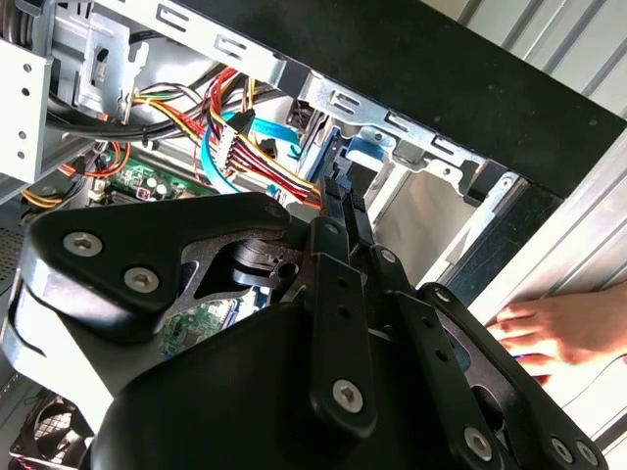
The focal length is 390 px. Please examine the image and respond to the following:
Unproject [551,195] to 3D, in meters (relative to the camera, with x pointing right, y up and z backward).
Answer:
(0.101, 0.016, -0.163)

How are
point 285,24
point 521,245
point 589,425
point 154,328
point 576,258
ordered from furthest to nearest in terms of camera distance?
point 589,425
point 576,258
point 521,245
point 285,24
point 154,328

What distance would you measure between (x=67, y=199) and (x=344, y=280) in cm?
33.0

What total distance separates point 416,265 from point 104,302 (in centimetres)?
21.9

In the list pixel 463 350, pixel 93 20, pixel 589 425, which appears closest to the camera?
pixel 463 350

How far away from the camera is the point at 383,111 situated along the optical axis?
6.02 inches

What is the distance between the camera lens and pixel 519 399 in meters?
0.091

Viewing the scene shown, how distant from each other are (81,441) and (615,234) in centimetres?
54.0

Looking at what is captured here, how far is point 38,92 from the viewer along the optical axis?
0.159m

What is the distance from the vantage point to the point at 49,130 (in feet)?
0.788

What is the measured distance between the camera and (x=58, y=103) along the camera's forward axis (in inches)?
8.20

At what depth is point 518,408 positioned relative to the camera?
0.293ft

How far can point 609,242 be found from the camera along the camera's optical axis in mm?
378

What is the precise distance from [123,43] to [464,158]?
219mm

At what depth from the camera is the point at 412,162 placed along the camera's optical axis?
0.584 ft

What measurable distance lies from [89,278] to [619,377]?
22.89 inches

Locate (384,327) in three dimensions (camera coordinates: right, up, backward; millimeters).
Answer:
(19, -25, -101)

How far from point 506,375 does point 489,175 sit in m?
0.096

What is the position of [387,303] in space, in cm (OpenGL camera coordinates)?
(2.0, -1.9, -10.5)

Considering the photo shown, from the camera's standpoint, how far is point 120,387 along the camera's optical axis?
0.062m

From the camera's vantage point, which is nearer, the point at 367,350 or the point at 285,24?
the point at 367,350

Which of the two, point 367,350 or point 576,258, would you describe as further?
point 576,258
